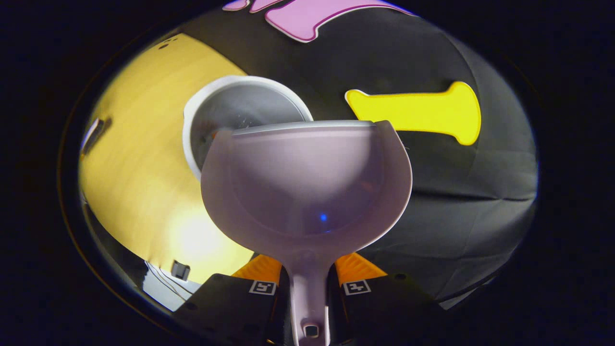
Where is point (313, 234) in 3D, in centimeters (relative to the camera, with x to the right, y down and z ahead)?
(0.5, 7.2, 15.7)

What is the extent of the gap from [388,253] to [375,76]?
0.62 metres

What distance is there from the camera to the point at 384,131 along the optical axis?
0.17 meters

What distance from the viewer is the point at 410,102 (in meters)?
0.21

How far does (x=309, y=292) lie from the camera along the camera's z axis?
7.6 centimetres

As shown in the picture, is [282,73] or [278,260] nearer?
[278,260]

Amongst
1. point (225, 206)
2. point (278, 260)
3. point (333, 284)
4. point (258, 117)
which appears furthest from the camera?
point (258, 117)

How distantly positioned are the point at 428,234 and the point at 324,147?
0.52m

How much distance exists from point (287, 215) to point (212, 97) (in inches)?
8.67

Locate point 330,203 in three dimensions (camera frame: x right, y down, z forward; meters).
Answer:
(0.025, 0.035, 0.172)

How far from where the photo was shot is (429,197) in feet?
1.23

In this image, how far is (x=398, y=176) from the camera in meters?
0.14

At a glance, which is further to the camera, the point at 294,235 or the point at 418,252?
the point at 418,252

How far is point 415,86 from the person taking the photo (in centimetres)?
17.6

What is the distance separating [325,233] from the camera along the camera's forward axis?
157 millimetres

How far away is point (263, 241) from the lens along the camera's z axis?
0.13 m

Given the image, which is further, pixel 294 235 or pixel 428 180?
pixel 428 180

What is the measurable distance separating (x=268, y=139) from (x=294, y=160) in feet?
0.14

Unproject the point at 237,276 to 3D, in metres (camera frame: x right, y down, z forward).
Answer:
(-0.048, 0.076, 0.074)

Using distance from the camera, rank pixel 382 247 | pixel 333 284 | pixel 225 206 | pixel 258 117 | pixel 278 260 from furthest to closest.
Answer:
pixel 382 247 → pixel 258 117 → pixel 225 206 → pixel 278 260 → pixel 333 284

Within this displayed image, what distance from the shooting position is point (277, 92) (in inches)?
9.93

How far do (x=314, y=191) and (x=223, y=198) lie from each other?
0.10m

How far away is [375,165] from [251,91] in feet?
0.84
